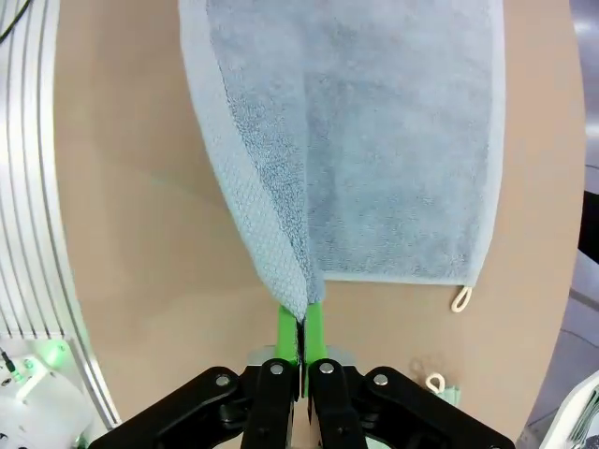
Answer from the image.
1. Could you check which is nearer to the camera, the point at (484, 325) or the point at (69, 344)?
point at (484, 325)
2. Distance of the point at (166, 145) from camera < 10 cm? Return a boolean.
False
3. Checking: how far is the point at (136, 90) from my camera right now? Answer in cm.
23.4
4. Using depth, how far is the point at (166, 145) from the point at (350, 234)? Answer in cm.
17.0
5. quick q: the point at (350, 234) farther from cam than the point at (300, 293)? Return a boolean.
True
